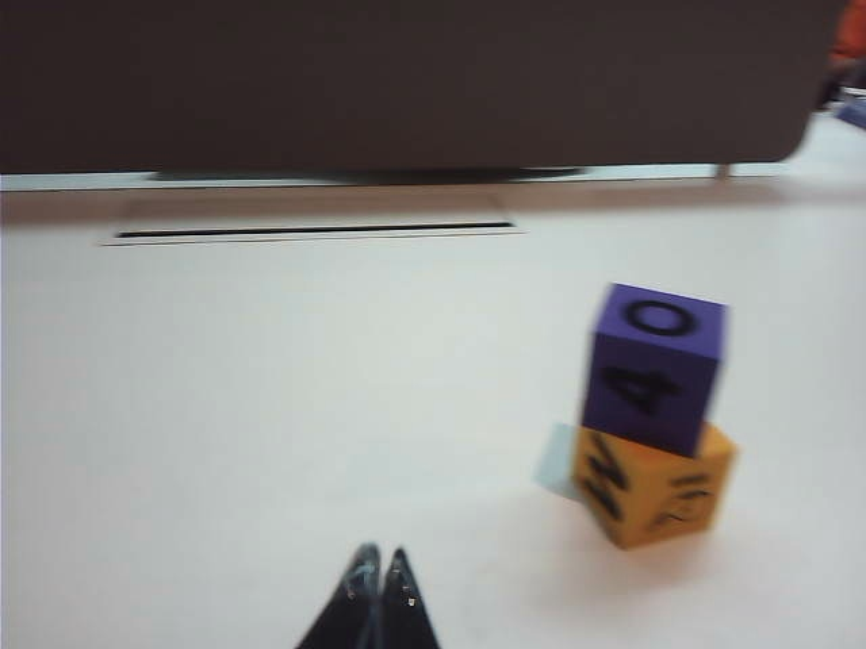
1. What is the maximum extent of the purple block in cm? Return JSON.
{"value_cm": 6.8}
